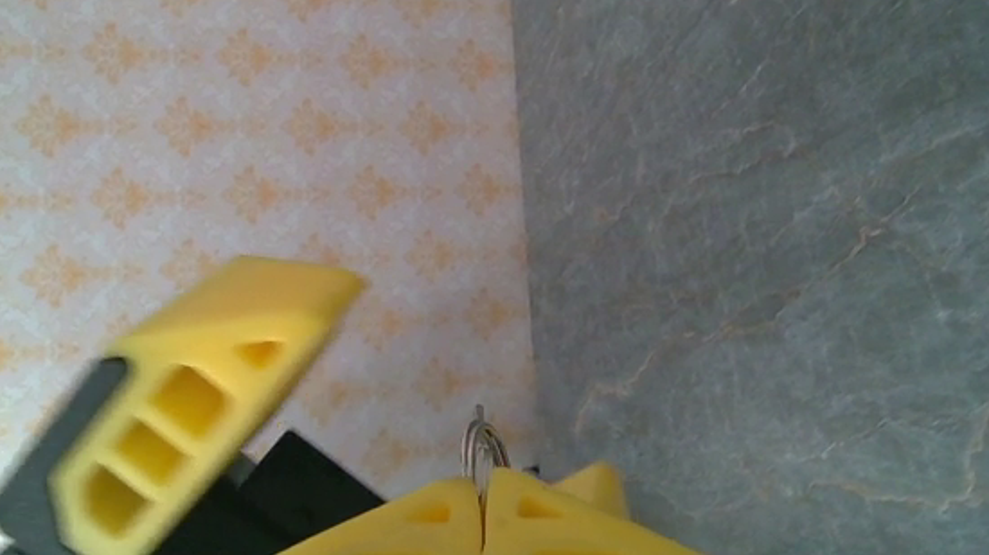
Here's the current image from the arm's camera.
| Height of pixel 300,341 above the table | 27.7 cm |
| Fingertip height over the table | 25.6 cm |
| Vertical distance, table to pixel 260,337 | 28.3 cm |
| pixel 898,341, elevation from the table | 0.0 cm |
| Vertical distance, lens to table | 28.4 cm |
